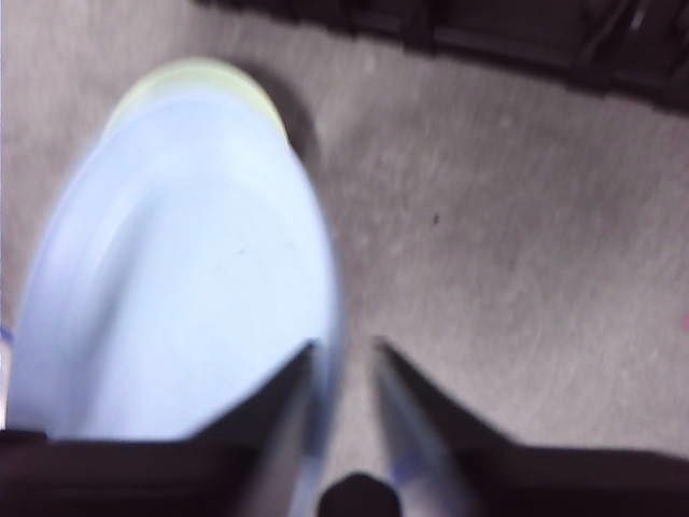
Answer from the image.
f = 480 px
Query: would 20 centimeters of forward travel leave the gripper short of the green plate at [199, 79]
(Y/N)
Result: Y
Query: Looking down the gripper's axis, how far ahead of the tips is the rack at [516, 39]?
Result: 22.3 centimeters
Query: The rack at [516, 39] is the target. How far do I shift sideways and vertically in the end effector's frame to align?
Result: right 10.4 centimeters; up 8.9 centimeters
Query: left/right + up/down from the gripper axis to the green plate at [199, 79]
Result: left 11.9 centimeters; up 6.4 centimeters
